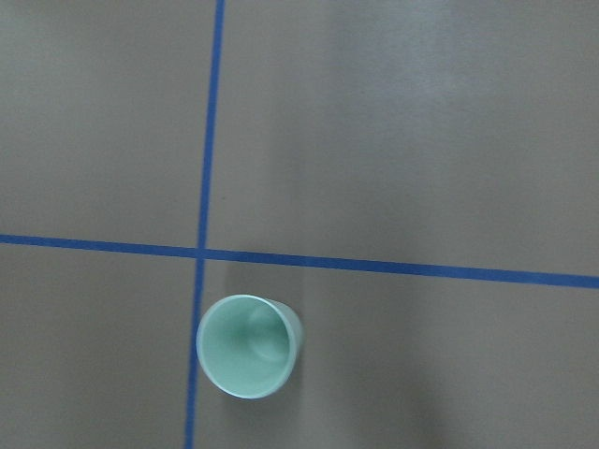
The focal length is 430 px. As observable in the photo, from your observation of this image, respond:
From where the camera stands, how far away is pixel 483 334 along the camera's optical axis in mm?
375

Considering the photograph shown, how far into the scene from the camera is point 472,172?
38.8 centimetres

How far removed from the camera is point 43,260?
1.567ft

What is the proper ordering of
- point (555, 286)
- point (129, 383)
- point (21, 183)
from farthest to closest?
1. point (21, 183)
2. point (129, 383)
3. point (555, 286)

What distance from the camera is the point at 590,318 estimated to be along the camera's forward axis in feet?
1.174

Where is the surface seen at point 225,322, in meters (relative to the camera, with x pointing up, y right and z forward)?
(-0.086, -0.065, 0.374)

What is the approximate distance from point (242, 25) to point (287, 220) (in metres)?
0.212

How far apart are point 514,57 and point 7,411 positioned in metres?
0.631

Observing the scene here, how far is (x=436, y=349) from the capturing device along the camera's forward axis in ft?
1.252

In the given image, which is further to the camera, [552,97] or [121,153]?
[121,153]

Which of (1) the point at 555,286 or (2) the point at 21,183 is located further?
(2) the point at 21,183

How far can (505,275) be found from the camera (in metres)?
0.375

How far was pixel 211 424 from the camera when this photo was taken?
0.419m

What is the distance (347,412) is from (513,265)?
19.7 cm

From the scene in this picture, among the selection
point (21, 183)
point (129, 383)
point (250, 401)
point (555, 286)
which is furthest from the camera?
point (21, 183)

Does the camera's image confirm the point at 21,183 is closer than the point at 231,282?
No

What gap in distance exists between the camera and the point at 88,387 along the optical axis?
1.480ft

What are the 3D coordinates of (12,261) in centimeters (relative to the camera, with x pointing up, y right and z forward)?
(-4.4, -32.4, 48.6)

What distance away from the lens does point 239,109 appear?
1.455 ft

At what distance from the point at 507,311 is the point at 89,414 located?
1.391 ft

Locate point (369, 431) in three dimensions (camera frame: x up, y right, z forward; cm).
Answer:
(-18.8, 6.2, 38.7)

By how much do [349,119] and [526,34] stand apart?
0.174 metres

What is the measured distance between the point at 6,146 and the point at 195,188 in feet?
0.814
